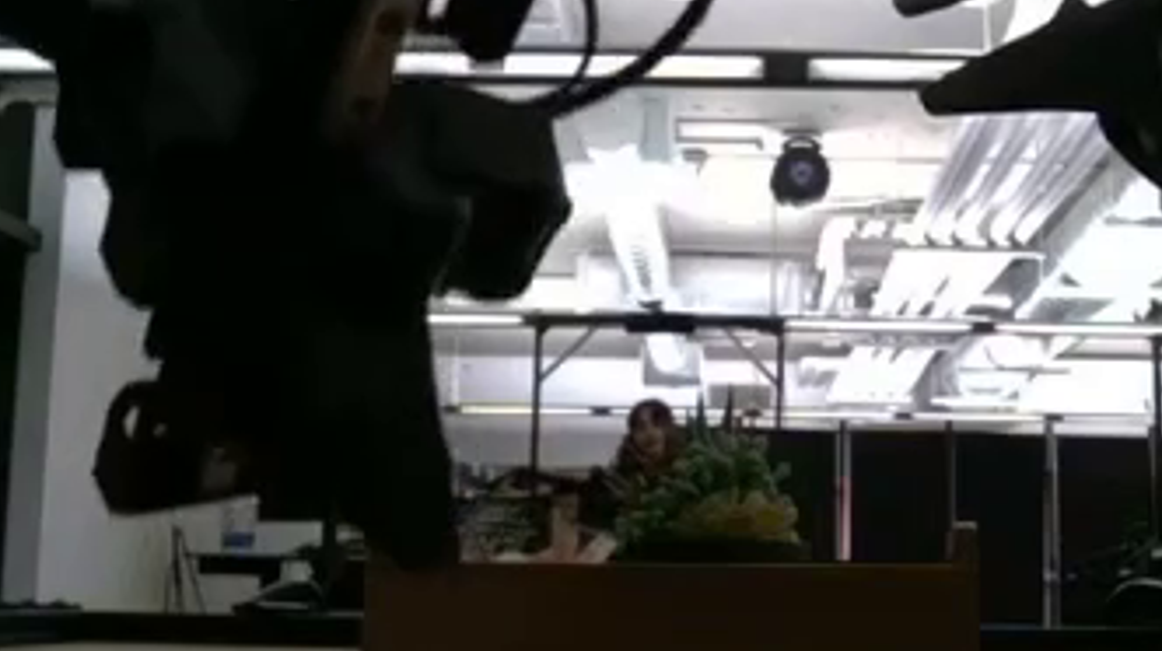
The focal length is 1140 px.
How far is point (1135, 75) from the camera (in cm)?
36.7
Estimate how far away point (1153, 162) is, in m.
0.424
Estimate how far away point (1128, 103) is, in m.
0.376
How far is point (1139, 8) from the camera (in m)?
0.384
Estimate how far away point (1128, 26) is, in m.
0.384
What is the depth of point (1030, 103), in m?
0.376
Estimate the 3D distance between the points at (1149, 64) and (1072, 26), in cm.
3.6
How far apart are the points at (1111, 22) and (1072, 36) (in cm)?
1.4
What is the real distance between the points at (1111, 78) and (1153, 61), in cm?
1.3
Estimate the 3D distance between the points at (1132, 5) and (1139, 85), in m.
0.037
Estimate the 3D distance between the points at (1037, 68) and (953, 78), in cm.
2.7
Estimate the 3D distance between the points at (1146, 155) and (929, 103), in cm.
10.2
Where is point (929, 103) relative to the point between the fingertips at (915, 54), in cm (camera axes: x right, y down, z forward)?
0.6, 1.2, 1.0
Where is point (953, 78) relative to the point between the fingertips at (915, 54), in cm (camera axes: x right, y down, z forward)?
1.5, 0.3, 1.3
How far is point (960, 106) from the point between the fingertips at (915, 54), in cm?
2.4
